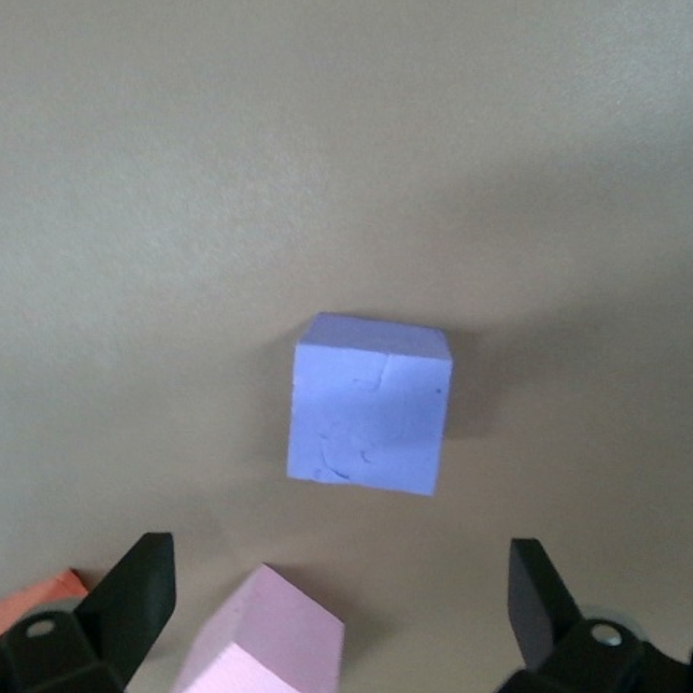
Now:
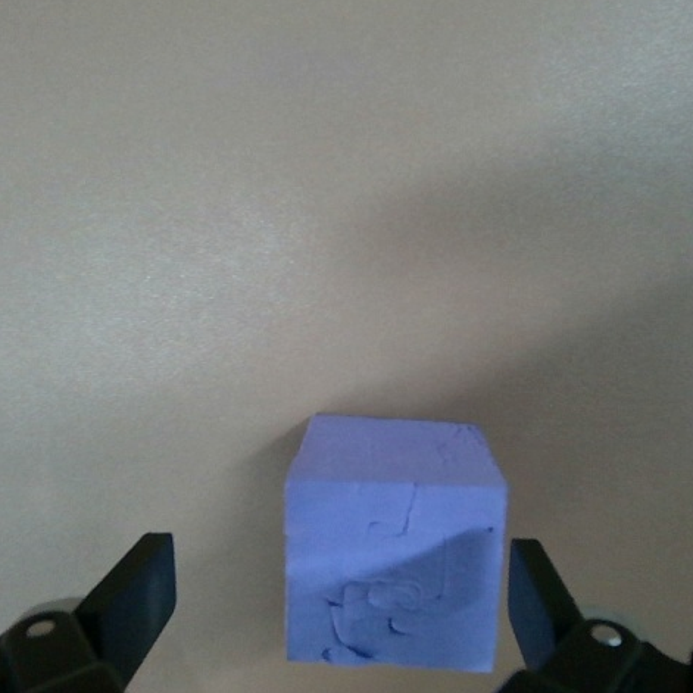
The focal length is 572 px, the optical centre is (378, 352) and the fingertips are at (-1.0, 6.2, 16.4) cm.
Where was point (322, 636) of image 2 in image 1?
[314, 460]
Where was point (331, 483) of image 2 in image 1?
[327, 348]
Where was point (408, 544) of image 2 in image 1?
[379, 397]
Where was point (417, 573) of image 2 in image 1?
[384, 418]
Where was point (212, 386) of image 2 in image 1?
[239, 285]
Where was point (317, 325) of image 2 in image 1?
[325, 243]
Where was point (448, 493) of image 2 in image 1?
[410, 362]
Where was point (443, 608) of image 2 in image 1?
[402, 446]
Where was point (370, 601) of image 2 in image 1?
[349, 436]
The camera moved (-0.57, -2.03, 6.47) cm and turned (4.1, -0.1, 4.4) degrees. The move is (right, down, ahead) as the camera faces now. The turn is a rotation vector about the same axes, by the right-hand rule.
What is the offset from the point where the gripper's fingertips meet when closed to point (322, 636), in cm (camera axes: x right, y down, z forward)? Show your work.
In image 1: (314, 460)
Lens distortion: small
Corrected for the turn = (314, 460) rotated by (-4.1, 0.1, -4.4) degrees = (324, 508)
Parallax in y = 508 - 636 = -128 px
Pixels from centre = 508 - 352 = 156 px
Depth = (focal length · move down - pixels from centre · move ahead) / parallax = (572 · (-2.03) - 156 · 6.47) / (-128) = (-1161.16 - 1009.32) / (-128) = -2170.48 / (-128) = 17.0 cm
Right of the camera = (x - centre x) · depth / focal length = (322 - 378) · 17.0 / 572 = -1.7 cm
Down from the camera = (y - centre y) · depth / focal length = (636 - 352) · 17.0 / 572 = 8.4 cm
Offset = (right, down, depth) - fingertips = (-1.7, 8.4, 17.0) - (-1.0, 6.2, 16.4) = (-0.7, 2.2, 0.6) cm
If I closed now, would that point be between the fingertips? no
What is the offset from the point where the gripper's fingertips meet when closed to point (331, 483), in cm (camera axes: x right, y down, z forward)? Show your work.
In image 1: (327, 348)
Lens distortion: small
Corrected for the turn = (327, 348) rotated by (-4.1, 0.1, -4.4) degrees = (329, 393)
Parallax in y = 393 - 483 = -90 px
Pixels from centre = 393 - 352 = 41 px
Depth = (focal length · move down - pixels from centre · move ahead) / parallax = (572 · (-2.03) - 41 · 6.47) / (-90) = (-1161.16 - 265.27) / (-90) = -1426.43 / (-90) = 15.8 cm
Right of the camera = (x - centre x) · depth / focal length = (331 - 378) · 15.8 / 572 = -1.3 cm
Down from the camera = (y - centre y) · depth / focal length = (483 - 352) · 15.8 / 572 = 3.6 cm
Offset = (right, down, depth) - fingertips = (-1.3, 3.6, 15.8) - (-1.0, 6.2, 16.4) = (-0.3, -2.6, -0.6) cm
If I closed now, would that point be between the fingertips? no
